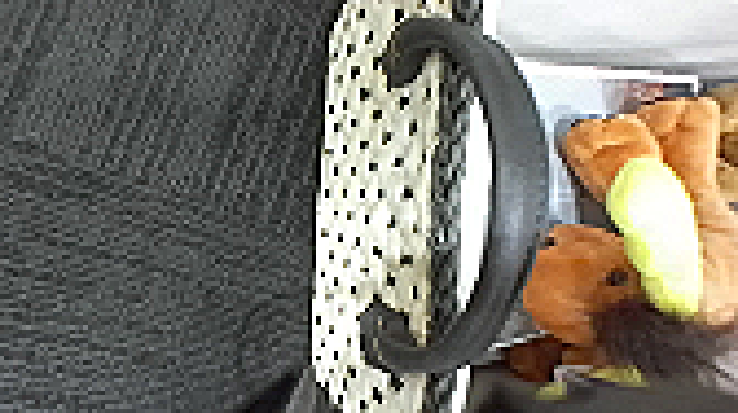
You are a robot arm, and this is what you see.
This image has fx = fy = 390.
(1) Which one is deeper in the image, pixel [133, 261] or the orange-brown plush toy seen at [573, 296]?
Options: the orange-brown plush toy seen at [573, 296] | pixel [133, 261]
Solution: pixel [133, 261]
(2) Checking: how far is pixel [322, 235] from my camera right now?
Options: 146 millimeters | 291 millimeters | 579 millimeters | 1153 millimeters
Solution: 291 millimeters
(3) Please determine how far apart the basket seen at [375, 221] and pixel [643, 340] are.
Options: 518 millimeters | 262 millimeters | 67 millimeters | 132 millimeters
Solution: 132 millimeters
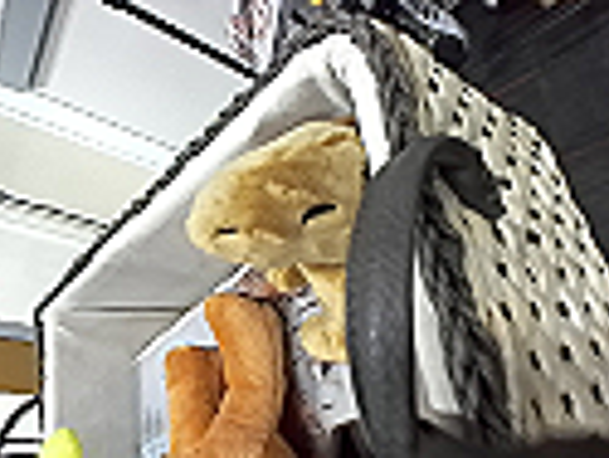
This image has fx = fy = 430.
(4) Which one is deeper in the image, pixel [138, 367] or pixel [138, 153]?
Options: pixel [138, 153] | pixel [138, 367]
Solution: pixel [138, 153]
(5) Checking: how far is pixel [138, 382] from my camera right now?
Options: 232 millimeters | 395 millimeters
Solution: 395 millimeters
(6) Please determine how far apart pixel [31, 177] and pixel [41, 36] are.
Options: 479 millimeters | 130 millimeters | 249 millimeters | 921 millimeters
Solution: 479 millimeters
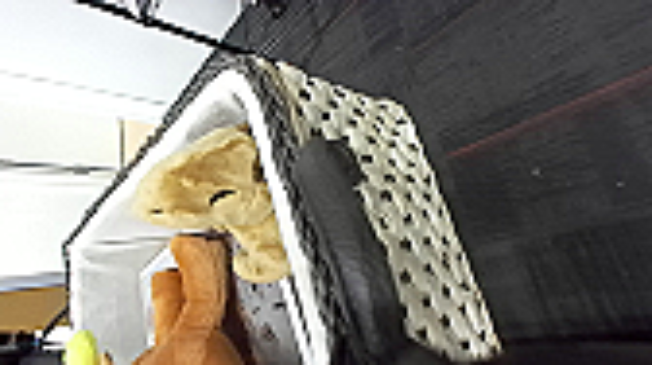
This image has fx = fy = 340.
(7) Which one is deeper in the image, pixel [456, 141] or pixel [133, 335]?
Options: pixel [456, 141] | pixel [133, 335]
Solution: pixel [456, 141]
(8) Checking: how far is pixel [133, 312] from my camera right now?
Options: 424 millimeters | 725 millimeters
Solution: 424 millimeters
(9) Please determine how far apart pixel [133, 312] and pixel [646, 269] are.
Options: 1339 millimeters | 665 millimeters
Solution: 665 millimeters
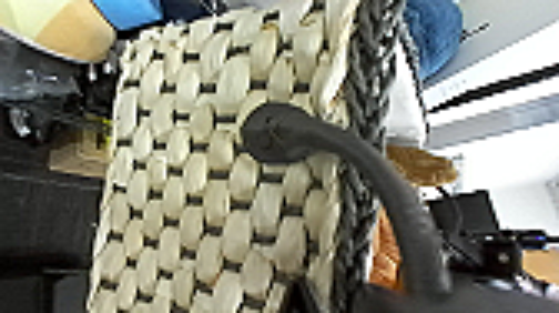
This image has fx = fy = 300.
(10) Which one is deeper in the image, pixel [244, 34] or pixel [351, 271]?
Options: pixel [244, 34] | pixel [351, 271]
Solution: pixel [244, 34]
(11) Checking: how far is the basket seen at [207, 191] from my camera right now?
Options: 162 millimeters | 80 millimeters
Solution: 162 millimeters
(12) Please determine how far apart pixel [267, 138] and the basket seen at [207, 191] are.
Options: 102 millimeters | 50 millimeters
Solution: 50 millimeters
